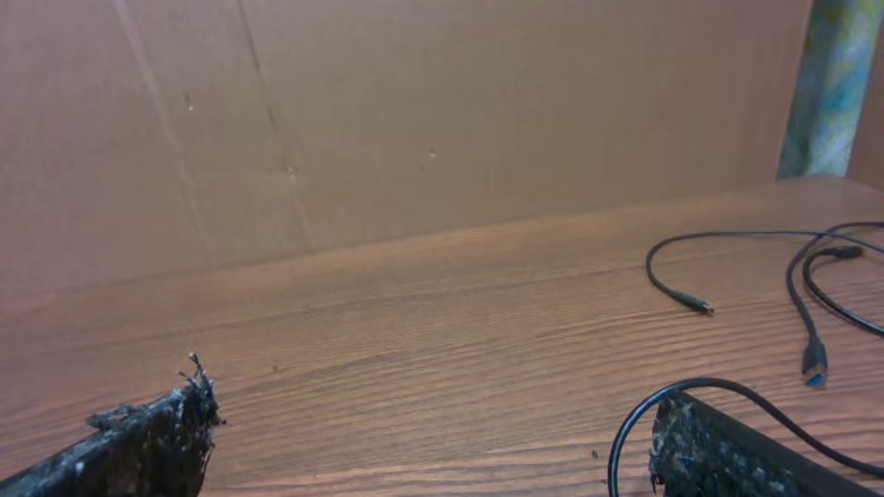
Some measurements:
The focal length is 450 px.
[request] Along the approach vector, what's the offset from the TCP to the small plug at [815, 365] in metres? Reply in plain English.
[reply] Estimated 0.183 metres.
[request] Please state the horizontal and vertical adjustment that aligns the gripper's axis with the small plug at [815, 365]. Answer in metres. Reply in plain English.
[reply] Move the gripper 0.269 metres right and 0.138 metres down.
